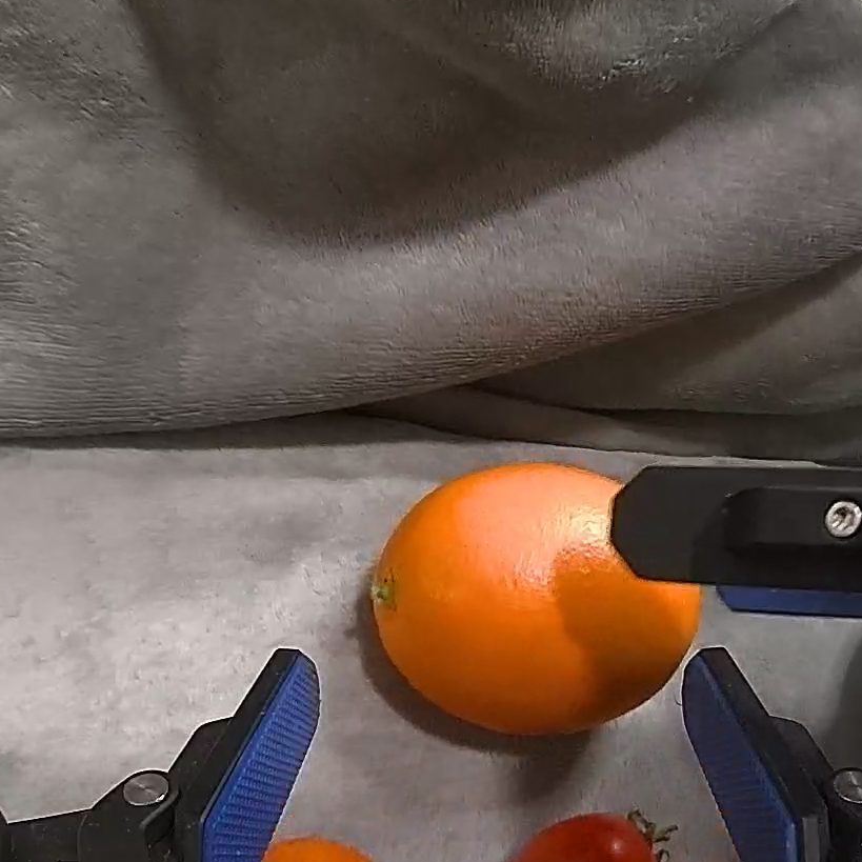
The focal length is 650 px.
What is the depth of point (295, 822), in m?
0.124
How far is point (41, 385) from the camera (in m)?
0.136
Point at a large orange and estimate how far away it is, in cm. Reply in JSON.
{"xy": [510, 609], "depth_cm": 12.3}
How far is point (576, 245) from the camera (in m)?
0.166
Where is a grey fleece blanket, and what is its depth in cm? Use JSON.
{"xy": [72, 111], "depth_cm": 10.7}
